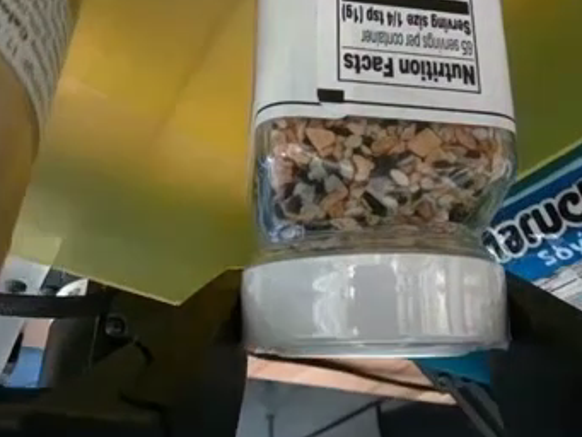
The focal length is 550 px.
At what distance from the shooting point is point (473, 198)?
0.088 meters

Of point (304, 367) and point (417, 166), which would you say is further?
point (304, 367)

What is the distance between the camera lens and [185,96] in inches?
7.95

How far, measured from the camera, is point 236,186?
0.240m

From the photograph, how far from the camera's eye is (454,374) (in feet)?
0.889

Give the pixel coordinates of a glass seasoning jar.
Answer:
(379,139)

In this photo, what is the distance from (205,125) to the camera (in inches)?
8.44

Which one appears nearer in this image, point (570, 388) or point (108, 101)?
point (570, 388)

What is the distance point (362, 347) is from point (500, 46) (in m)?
0.055

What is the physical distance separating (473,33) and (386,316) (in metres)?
0.049

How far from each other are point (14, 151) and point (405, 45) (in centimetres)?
6.3

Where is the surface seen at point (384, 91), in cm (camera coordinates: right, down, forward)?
(1.5, -2.0, 8.5)

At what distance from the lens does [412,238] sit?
85 mm

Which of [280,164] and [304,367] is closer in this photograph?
[280,164]

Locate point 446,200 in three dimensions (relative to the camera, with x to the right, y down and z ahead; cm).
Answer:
(2.5, -0.3, 8.7)

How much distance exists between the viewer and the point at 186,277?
0.730 ft

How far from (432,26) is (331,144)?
2.7 centimetres

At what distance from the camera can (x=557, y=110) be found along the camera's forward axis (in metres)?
0.141
